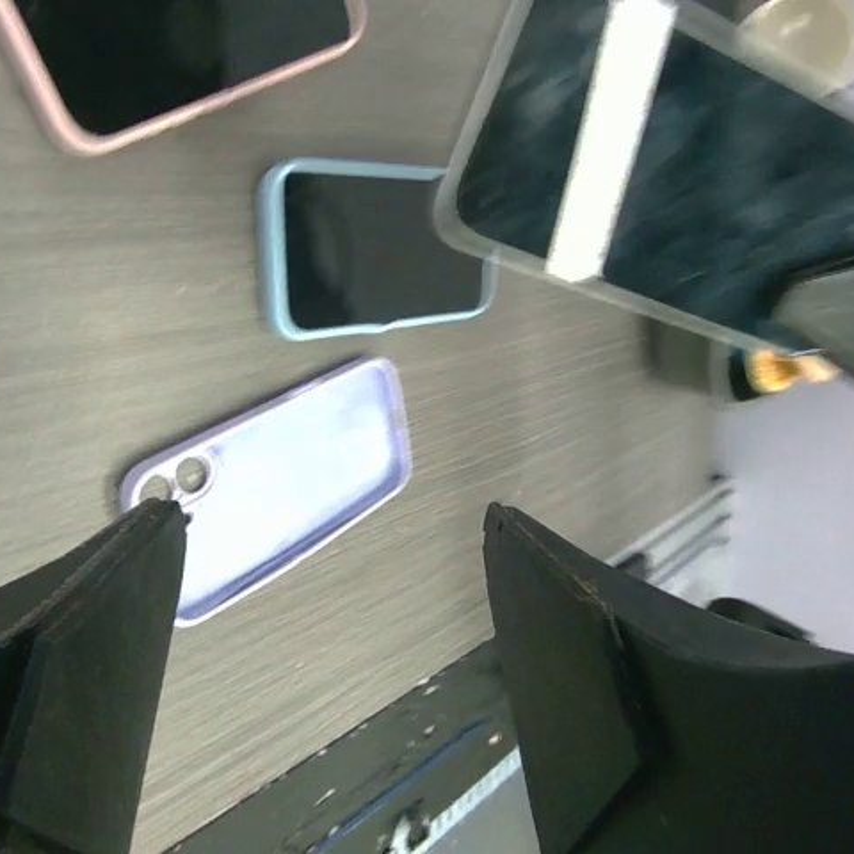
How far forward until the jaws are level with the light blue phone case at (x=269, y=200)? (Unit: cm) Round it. 18
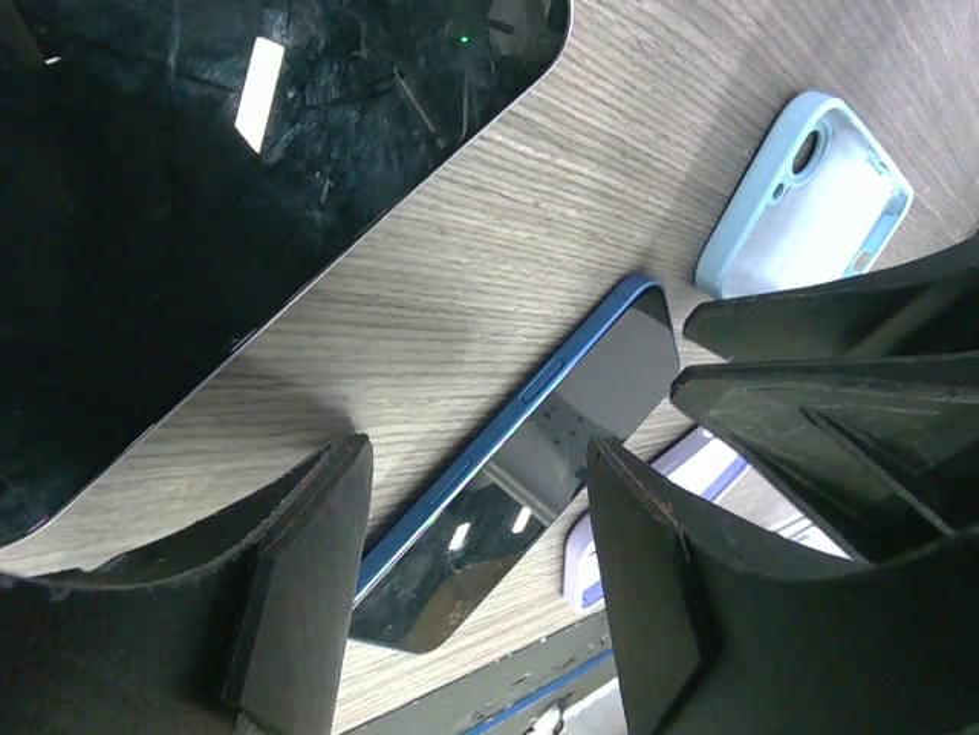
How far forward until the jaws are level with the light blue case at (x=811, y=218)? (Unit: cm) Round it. 13
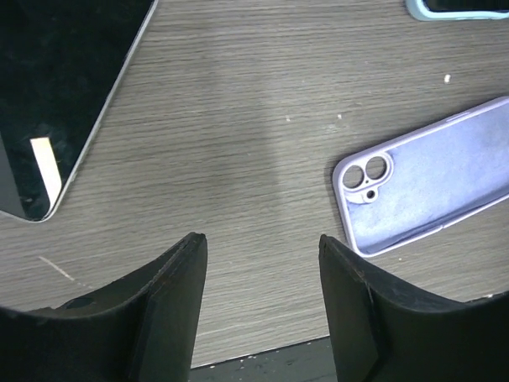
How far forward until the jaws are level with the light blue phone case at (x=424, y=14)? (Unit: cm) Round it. 13
